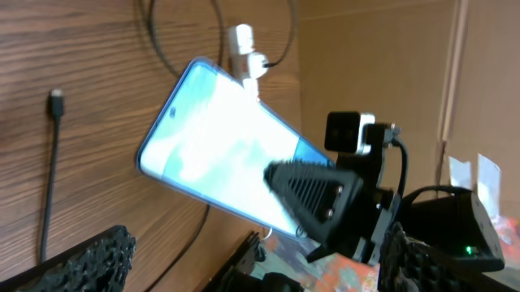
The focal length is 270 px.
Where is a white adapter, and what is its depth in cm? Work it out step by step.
Pixel: (249, 61)
Edge pixels: (232, 63), (267, 57)
Size in pixels = √((267 − 232)² + (63 − 57)²) = 36 px
Physical size ≈ 7.2 cm
Depth = focal length × physical size / size in pixels = 270 × 7.2 / 36 = 54.0 cm
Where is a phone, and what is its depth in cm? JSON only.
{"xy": [215, 139], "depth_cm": 17.3}
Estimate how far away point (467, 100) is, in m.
0.720
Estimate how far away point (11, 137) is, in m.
0.245
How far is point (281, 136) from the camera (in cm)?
20.3
